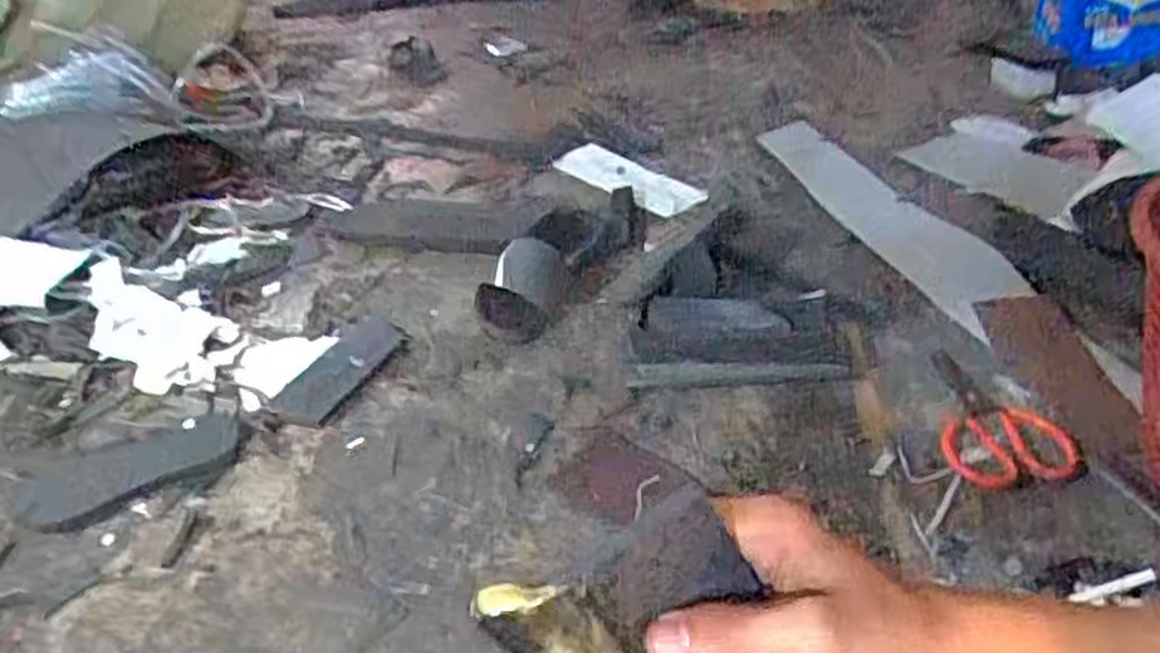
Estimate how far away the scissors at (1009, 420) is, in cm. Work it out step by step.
Edge pixels: (934, 365), (1084, 460)
Physical size across the line of sight ≈ 17.3 cm
Size in the image = √((1084 - 934)² + (460 - 365)²) = 178 px
Focal length ≈ 880 px
Distance = focal length · physical size / size in the image = 880 · 17.3 / 178 = 85.5 cm
